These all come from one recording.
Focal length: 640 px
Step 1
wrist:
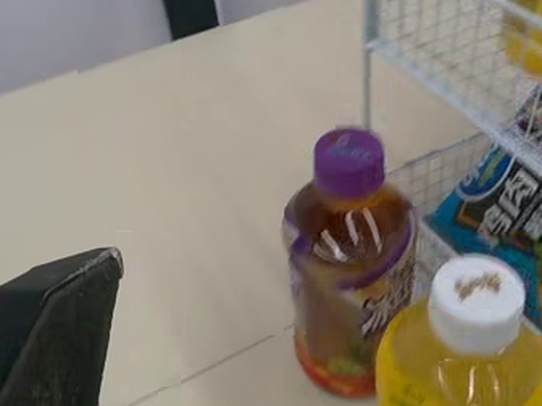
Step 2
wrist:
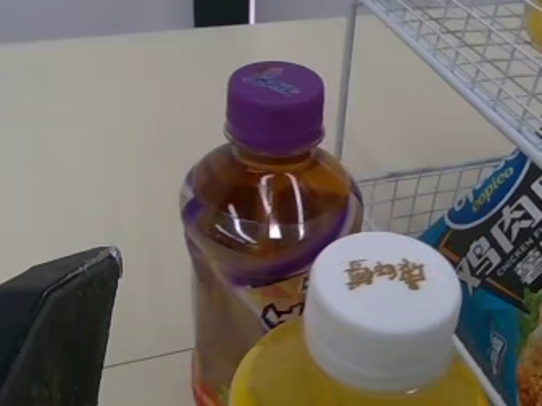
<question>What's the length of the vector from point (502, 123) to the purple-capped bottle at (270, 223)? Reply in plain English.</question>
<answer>About 7.5 centimeters.</answer>
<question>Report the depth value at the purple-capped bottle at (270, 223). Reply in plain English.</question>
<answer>About 19.6 centimeters from the camera.</answer>
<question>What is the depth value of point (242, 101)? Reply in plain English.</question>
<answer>18.6 centimeters from the camera.</answer>
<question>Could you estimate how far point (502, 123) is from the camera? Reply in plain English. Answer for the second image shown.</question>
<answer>Approximately 18.4 centimeters.</answer>
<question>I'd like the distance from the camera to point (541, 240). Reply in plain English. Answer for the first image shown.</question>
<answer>It's roughly 32.3 centimeters from the lens.</answer>
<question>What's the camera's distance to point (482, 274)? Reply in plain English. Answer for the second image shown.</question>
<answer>Roughly 26.2 centimeters.</answer>
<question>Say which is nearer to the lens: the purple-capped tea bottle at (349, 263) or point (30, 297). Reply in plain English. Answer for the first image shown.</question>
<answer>Point (30, 297) is in front.</answer>
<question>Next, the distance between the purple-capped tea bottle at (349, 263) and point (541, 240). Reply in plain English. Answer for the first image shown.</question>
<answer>Roughly 11.5 centimeters in a straight line.</answer>
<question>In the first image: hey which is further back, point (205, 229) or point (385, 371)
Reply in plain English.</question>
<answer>Point (205, 229) sits farther back.</answer>
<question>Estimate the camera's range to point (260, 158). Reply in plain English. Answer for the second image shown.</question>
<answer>About 19.5 centimeters.</answer>
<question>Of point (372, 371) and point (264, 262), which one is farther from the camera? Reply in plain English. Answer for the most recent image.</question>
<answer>Point (264, 262), by depth.</answer>
